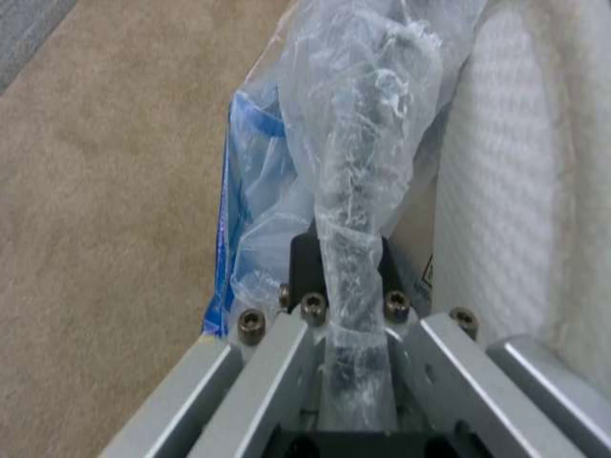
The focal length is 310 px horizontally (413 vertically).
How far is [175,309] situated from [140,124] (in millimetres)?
275

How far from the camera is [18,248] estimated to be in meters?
0.393

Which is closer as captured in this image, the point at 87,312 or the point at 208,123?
the point at 87,312

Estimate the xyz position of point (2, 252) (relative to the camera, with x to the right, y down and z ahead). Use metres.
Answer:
(-0.384, 0.021, 0.388)

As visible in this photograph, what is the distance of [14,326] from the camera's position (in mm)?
355

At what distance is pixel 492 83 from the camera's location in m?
0.129

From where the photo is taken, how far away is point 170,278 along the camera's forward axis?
1.325ft

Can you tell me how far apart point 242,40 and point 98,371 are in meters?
0.525

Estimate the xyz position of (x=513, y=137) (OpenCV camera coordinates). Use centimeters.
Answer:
(8.1, -2.7, 11.7)

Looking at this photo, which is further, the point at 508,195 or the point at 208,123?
the point at 208,123

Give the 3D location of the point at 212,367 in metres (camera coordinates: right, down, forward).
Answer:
(-0.022, 0.025, 0.075)

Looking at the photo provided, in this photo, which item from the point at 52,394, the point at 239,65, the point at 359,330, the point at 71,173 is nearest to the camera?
the point at 359,330

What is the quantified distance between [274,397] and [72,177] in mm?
517

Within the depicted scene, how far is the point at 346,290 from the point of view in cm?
10.1

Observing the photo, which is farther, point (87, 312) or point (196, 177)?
point (196, 177)

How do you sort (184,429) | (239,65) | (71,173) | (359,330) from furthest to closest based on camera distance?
(239,65) > (71,173) > (359,330) > (184,429)

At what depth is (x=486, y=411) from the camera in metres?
0.064

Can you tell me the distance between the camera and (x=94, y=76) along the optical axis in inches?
21.82

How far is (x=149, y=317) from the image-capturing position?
38.0cm

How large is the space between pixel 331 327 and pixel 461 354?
0.037 meters

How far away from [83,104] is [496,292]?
63.6 cm

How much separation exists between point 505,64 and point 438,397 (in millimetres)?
103

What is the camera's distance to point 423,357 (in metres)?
0.086
